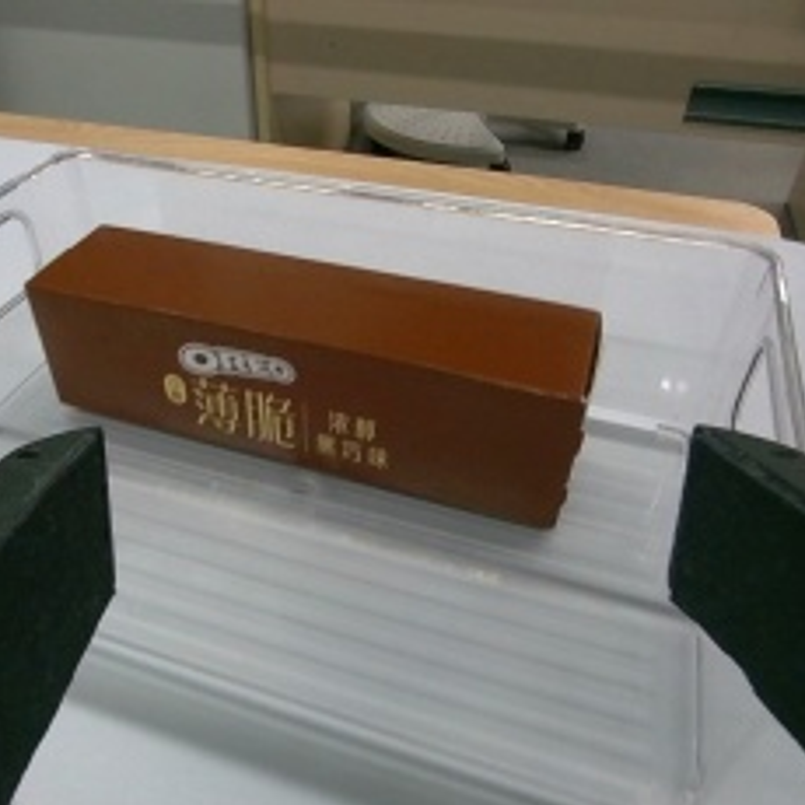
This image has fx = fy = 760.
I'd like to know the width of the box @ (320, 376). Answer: I'd say 67mm.
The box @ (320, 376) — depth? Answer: About 233mm.
